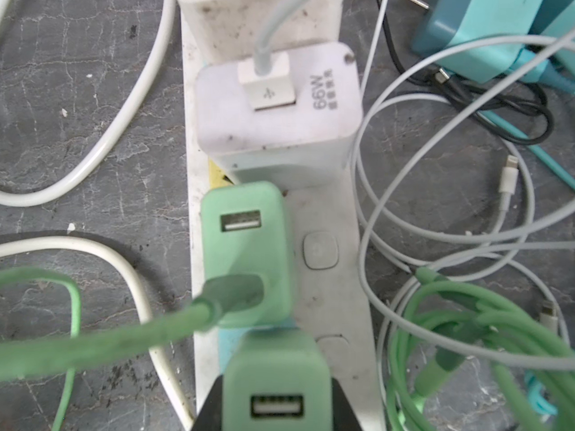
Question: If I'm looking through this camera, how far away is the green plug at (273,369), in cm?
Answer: 7.0 cm, roughly.

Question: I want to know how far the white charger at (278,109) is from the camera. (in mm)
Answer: Approximately 86 mm.

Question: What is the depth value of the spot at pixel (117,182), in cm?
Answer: Somewhere near 17.6 cm.

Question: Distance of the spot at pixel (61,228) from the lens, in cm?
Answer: 17.3 cm, roughly.

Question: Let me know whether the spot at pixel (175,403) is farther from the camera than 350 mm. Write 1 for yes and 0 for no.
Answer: 0

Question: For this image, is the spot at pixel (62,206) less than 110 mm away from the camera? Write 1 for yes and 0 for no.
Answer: 0

